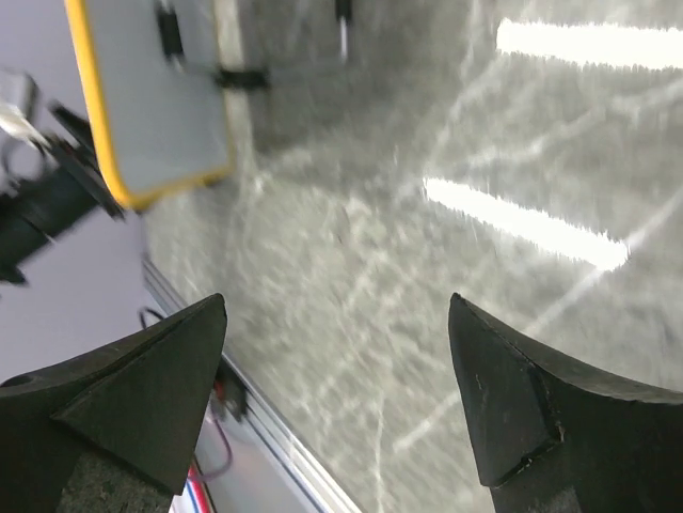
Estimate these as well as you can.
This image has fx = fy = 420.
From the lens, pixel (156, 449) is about ten centimetres away.
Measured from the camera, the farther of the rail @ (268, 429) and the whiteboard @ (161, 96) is the rail.
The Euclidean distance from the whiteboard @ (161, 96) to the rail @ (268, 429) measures forty-three centimetres.
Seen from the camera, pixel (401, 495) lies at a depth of thirty-five centimetres.
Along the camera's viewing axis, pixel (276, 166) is thirty-seven centimetres out.
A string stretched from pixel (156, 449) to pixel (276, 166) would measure thirty centimetres.
